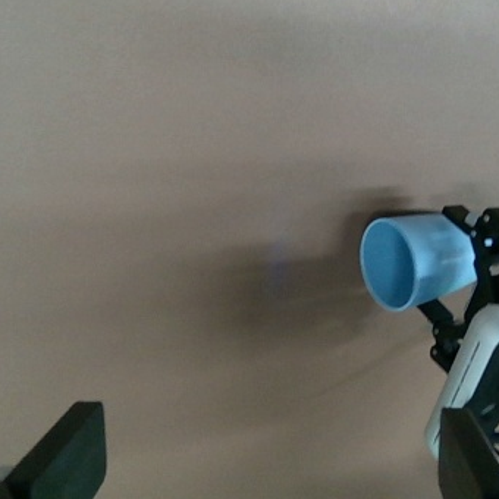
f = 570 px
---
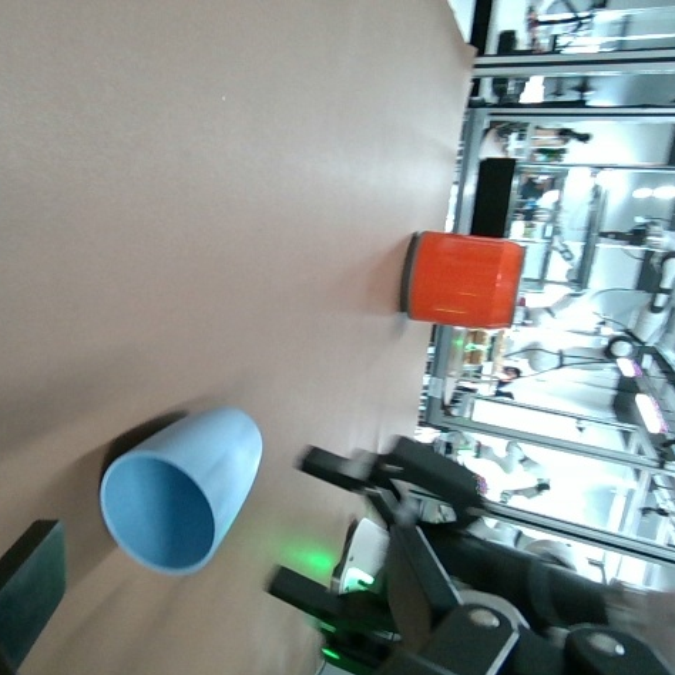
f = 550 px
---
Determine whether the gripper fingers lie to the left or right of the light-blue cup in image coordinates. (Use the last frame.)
Right
